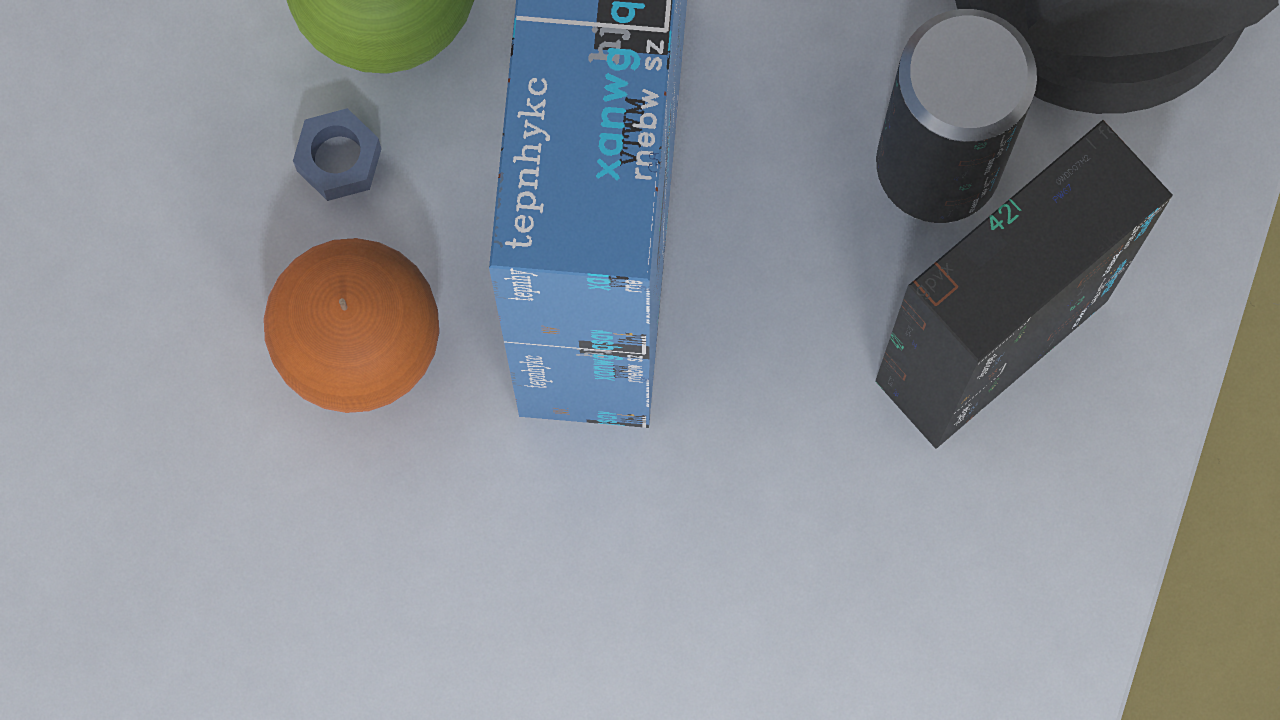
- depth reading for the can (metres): 1.23
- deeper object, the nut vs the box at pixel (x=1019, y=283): nut
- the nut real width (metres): 0.04
